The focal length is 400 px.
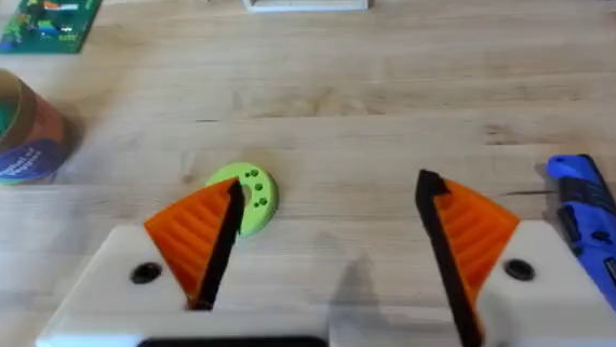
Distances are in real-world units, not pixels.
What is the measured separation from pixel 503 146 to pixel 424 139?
9.1 cm

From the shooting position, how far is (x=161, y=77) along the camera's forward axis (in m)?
0.588

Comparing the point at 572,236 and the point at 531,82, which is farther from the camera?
the point at 531,82

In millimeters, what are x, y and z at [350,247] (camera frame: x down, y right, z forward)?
(83, 49, 451)

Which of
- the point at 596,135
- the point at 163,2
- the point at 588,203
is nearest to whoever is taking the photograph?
the point at 588,203

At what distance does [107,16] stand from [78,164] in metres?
0.268

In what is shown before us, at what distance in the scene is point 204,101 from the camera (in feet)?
1.831

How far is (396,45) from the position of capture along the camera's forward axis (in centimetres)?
53.7

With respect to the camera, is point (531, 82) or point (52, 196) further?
point (52, 196)

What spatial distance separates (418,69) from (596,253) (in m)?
0.290

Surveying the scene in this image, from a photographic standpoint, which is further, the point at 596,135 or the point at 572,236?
the point at 596,135

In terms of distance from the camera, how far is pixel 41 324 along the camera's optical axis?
48.0 cm

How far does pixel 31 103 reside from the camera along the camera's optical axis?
1.639 feet

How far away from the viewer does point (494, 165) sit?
0.455 meters

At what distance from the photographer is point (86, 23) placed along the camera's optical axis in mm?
652

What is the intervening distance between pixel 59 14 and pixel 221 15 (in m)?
0.285

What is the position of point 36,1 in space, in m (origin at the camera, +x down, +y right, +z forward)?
(-0.297, -0.467, 0.688)

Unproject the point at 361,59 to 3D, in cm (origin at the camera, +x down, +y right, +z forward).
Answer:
(-15.7, 7.4, 53.8)

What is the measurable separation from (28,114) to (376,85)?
436 millimetres

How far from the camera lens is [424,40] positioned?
53.3cm

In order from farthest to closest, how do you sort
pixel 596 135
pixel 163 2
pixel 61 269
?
pixel 163 2 → pixel 61 269 → pixel 596 135

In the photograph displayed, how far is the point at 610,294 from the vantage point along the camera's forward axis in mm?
357

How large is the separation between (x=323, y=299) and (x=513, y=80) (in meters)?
0.357
